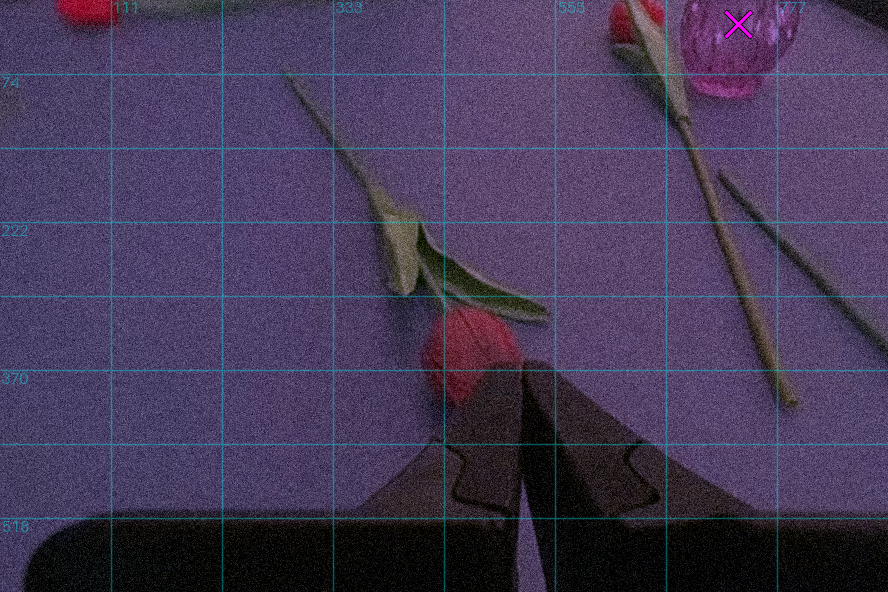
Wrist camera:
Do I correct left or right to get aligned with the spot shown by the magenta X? right
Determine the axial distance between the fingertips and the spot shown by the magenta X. 9.9 inches
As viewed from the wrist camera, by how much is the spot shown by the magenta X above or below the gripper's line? up 3.0 inches
